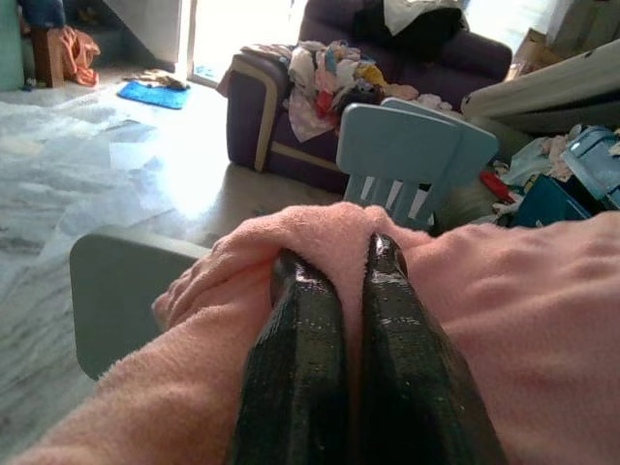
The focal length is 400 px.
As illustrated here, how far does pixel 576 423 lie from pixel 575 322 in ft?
0.065

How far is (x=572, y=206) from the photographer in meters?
0.851

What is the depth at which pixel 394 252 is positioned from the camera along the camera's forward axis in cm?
8.7

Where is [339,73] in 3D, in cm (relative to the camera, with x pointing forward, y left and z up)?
(167.6, -11.0, 67.8)

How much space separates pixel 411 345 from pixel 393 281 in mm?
16

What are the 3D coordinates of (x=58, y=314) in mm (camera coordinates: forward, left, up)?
(996, 644, -206)

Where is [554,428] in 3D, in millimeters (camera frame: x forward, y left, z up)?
(73, -44, -36)

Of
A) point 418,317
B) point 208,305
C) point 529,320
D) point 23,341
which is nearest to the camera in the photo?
point 418,317

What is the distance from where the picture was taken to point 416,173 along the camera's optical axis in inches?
44.10

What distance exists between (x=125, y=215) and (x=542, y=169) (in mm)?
1393

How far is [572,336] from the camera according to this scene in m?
0.080

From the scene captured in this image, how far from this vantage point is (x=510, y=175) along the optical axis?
1317mm

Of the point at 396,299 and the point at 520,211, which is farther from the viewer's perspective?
the point at 520,211

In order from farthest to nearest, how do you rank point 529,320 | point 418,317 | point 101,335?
1. point 101,335
2. point 529,320
3. point 418,317

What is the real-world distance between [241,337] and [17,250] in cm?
132.0

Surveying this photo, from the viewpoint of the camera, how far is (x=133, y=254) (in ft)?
1.211

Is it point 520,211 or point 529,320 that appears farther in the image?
point 520,211

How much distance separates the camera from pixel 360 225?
98mm

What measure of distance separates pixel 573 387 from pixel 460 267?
0.151 ft

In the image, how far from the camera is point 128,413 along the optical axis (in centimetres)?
7.0

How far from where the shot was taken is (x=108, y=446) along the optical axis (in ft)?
0.211

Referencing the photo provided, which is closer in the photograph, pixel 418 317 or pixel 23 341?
pixel 418 317

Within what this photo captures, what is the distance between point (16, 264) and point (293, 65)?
123.3 centimetres
